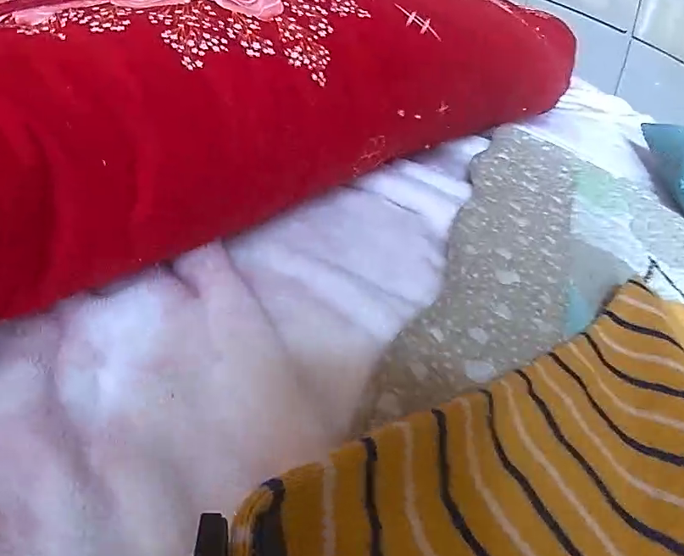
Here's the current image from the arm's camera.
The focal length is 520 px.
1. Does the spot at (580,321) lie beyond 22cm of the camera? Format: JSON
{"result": true}
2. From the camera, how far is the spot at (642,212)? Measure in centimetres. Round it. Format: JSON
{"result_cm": 50}
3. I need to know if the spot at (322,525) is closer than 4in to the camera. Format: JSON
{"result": false}
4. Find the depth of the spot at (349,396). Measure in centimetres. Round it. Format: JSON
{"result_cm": 23}
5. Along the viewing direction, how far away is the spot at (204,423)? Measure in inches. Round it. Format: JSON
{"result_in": 8}
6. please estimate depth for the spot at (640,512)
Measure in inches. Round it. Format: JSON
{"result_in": 8}
